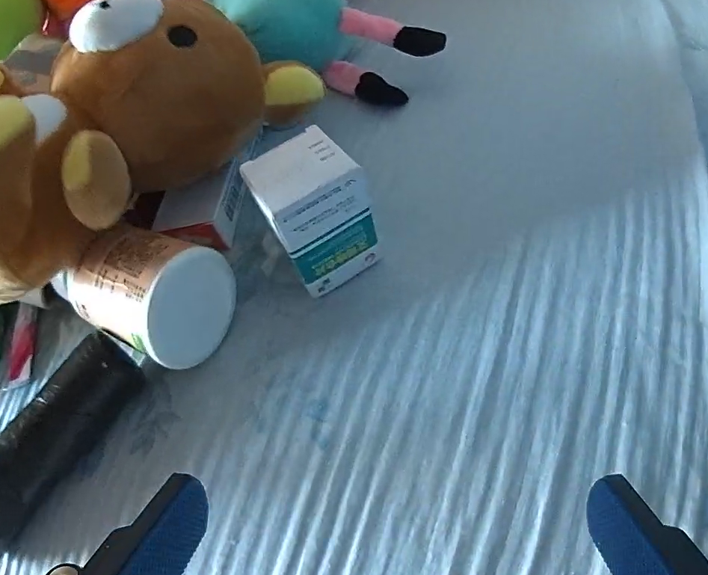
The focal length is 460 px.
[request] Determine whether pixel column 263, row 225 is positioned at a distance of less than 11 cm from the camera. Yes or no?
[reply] no
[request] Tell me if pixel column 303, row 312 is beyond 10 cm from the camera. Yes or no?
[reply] yes
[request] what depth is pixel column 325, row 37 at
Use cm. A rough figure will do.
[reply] about 26 cm
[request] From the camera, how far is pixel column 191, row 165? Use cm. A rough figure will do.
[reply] about 20 cm
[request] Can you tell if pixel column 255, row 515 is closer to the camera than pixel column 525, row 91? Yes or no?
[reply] yes
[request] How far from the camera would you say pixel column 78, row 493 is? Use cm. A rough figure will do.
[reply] about 18 cm
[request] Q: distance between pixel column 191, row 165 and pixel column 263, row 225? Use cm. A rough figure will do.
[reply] about 5 cm
